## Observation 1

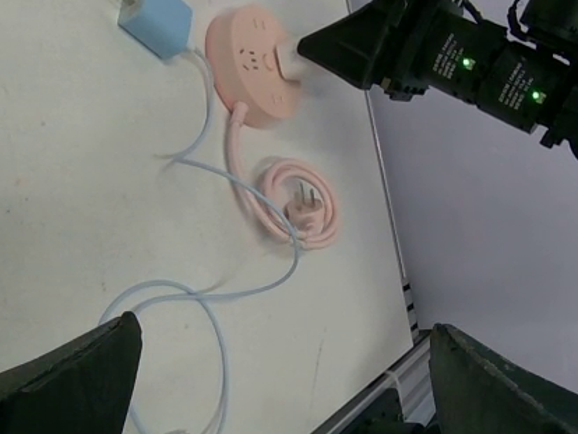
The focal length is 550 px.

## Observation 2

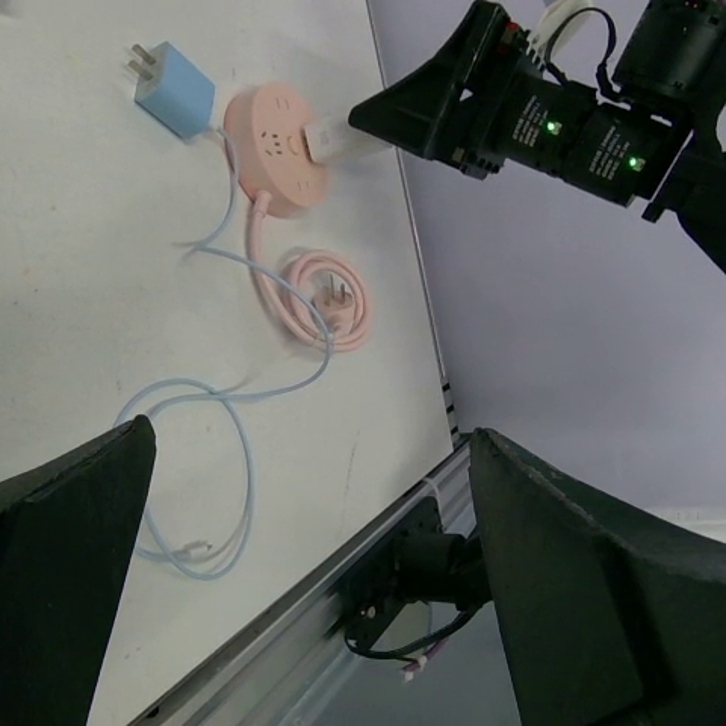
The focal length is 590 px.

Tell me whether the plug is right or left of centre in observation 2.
left
